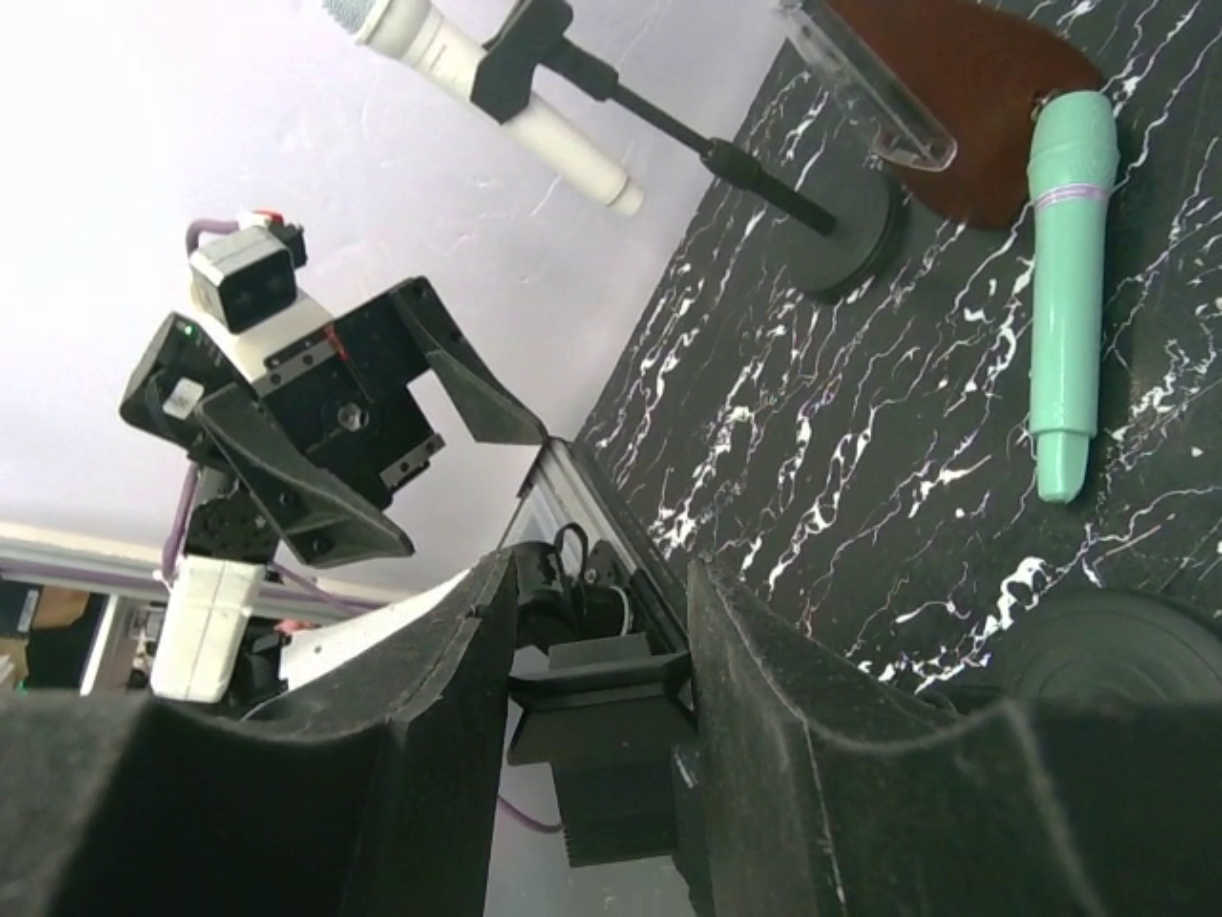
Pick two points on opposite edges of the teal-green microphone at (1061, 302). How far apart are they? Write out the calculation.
Real size ≈ 23.4 cm
Endpoints: (1046, 499), (1078, 91)
Size in pixels = sqrt((1078 - 1046)^2 + (499 - 91)^2) = 409 px
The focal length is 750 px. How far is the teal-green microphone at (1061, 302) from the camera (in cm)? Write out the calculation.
Depth = focal length * real size / size in pixels = 750 * 23.4 / 409 = 42.9 cm
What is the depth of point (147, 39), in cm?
62.3
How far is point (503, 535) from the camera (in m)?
1.006
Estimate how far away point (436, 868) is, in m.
0.075
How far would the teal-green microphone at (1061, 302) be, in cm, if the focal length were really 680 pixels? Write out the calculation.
Depth = focal length * real size / size in pixels = 680 * 23.4 / 409 = 38.9 cm
